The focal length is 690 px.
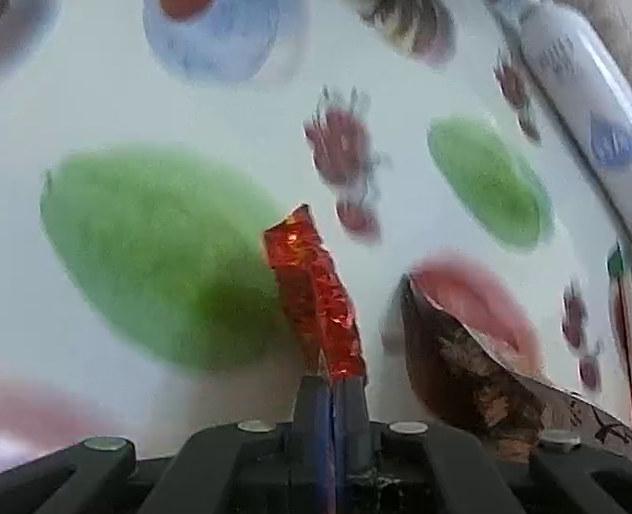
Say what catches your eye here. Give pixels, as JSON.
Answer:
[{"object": "crinkled red foil snack packet", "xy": [318, 291]}]

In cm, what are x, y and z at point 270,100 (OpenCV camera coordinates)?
(-2.0, -6.8, 29.7)

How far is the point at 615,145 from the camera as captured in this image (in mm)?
461

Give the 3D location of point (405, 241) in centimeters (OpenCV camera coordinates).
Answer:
(4.1, -0.7, 31.5)

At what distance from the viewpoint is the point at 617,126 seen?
1.502 ft

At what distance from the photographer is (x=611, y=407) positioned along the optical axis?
368 millimetres

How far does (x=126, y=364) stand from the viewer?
0.654ft

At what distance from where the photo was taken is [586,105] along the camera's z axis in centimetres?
46.5

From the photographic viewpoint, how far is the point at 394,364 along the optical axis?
27.4 cm

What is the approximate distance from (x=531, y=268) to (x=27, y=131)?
10.86 inches

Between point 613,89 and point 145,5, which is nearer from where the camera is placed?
point 145,5

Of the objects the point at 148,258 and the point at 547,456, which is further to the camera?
the point at 148,258

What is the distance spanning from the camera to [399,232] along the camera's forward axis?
31.5 centimetres

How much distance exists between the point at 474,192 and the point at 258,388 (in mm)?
195

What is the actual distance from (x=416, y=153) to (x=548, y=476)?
27.4 cm

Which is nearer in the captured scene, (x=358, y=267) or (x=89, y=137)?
(x=89, y=137)

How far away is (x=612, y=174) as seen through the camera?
47.0 centimetres

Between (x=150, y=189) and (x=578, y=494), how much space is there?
186 millimetres
